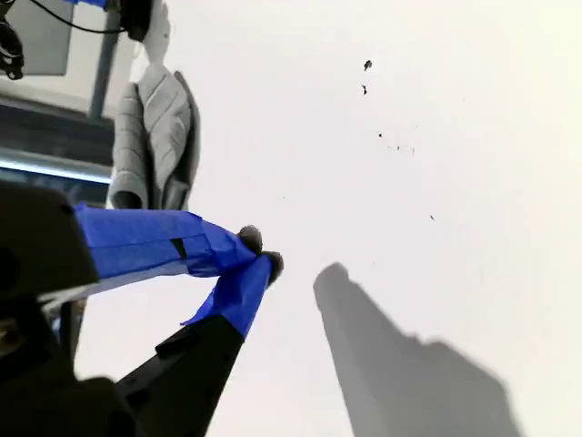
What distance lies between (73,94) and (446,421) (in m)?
2.82

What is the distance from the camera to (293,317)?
167 millimetres

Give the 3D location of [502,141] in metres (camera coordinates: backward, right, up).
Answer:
(-0.099, 0.050, 0.018)

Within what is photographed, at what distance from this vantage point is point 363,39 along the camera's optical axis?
0.15 m

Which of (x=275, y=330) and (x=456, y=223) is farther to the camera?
(x=275, y=330)

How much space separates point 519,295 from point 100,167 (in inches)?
111.52

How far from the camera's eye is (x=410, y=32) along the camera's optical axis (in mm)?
129

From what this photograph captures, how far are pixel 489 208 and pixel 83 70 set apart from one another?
8.957 feet

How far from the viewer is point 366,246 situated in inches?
5.31

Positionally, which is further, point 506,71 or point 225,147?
point 225,147

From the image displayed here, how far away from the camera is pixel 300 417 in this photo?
6.05 inches

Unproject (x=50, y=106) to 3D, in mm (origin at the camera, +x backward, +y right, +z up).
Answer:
(-2447, -1445, 658)

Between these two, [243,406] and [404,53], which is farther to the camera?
[243,406]

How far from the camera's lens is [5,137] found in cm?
244.7

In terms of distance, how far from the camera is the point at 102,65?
2391mm

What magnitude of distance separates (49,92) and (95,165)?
1.570ft

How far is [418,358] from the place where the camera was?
11.3cm

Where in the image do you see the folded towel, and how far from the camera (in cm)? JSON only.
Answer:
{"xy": [153, 137], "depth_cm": 33.6}
